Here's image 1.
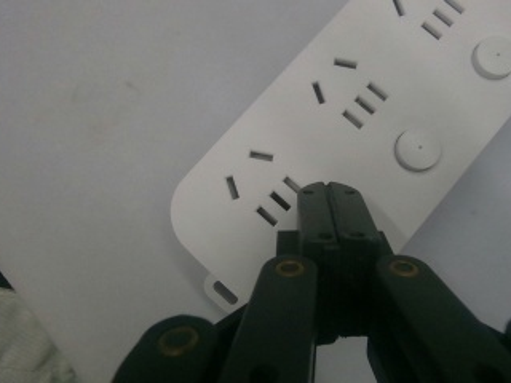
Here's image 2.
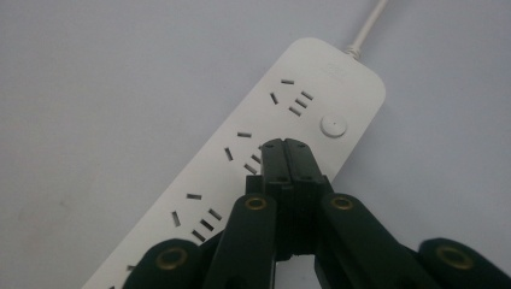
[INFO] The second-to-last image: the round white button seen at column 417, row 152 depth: 11.1 cm
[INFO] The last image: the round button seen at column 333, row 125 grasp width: 1.4 cm
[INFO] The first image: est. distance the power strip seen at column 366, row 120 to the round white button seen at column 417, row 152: 1.9 cm
